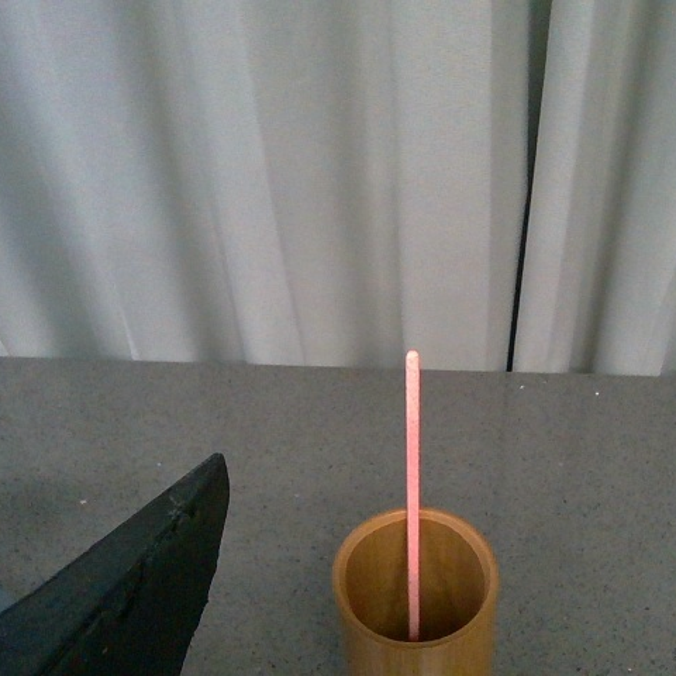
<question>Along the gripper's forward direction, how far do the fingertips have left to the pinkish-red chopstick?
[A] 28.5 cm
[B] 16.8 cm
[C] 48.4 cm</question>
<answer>[B] 16.8 cm</answer>
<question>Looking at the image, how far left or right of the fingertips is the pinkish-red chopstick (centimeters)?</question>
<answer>Left: 0.3 cm.</answer>
